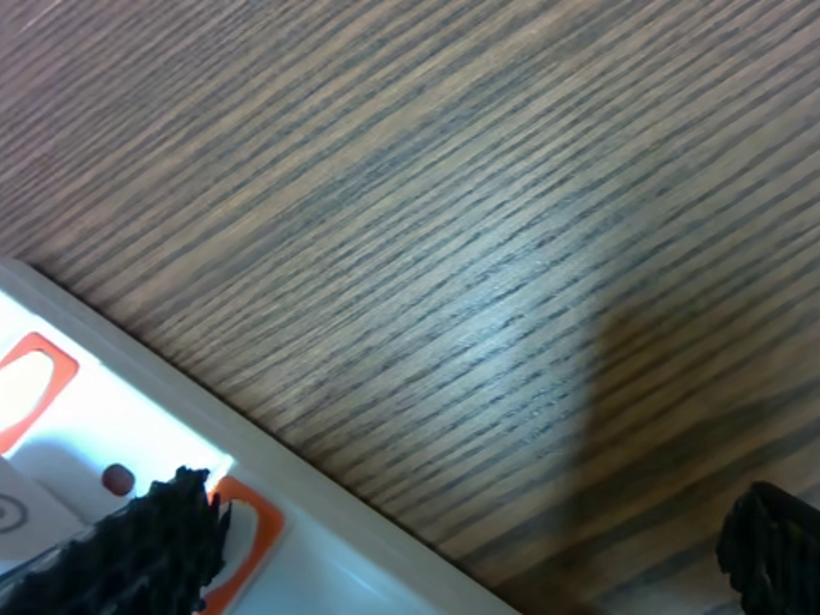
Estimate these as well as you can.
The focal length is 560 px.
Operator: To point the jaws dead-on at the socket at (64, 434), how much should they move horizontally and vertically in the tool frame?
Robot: 0.083 metres to the left, then 0.003 metres up.
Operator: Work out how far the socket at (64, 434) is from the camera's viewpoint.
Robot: Approx. 0.108 metres.
